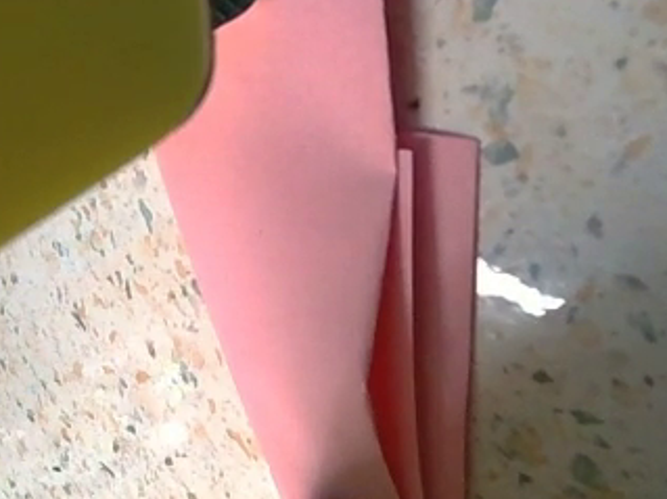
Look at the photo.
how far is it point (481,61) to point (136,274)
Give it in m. About 0.065 meters.
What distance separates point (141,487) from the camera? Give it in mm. Maybe 133 millimeters.
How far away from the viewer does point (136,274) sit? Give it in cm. That's 11.4 centimeters.
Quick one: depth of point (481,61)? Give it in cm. Its depth is about 6.6 centimeters.
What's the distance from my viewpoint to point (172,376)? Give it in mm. Estimated at 115 millimeters.
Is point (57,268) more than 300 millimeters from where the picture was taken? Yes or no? no
